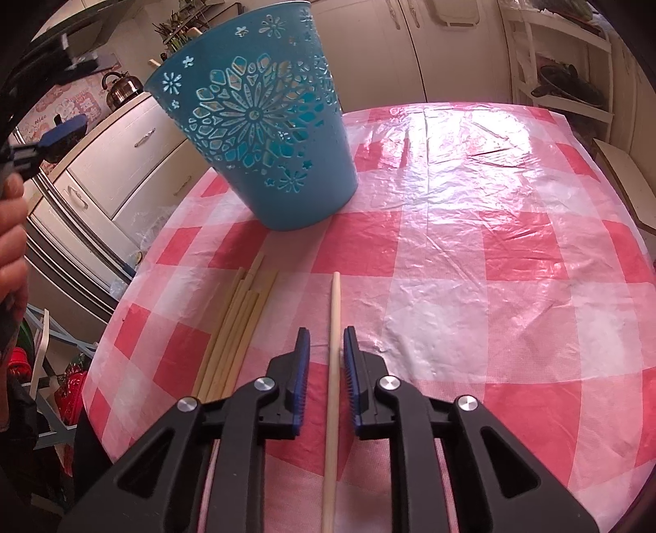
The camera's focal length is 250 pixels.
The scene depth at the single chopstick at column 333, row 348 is 0.130 metres.
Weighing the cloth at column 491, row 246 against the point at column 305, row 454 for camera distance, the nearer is the point at column 305, row 454.
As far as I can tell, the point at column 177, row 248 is 0.258 metres from the camera.
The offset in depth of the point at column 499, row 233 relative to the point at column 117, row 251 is -0.650 metres.
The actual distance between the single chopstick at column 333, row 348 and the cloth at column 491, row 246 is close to 0.112 metres.
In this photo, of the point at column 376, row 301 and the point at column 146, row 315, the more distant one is the point at column 146, row 315.
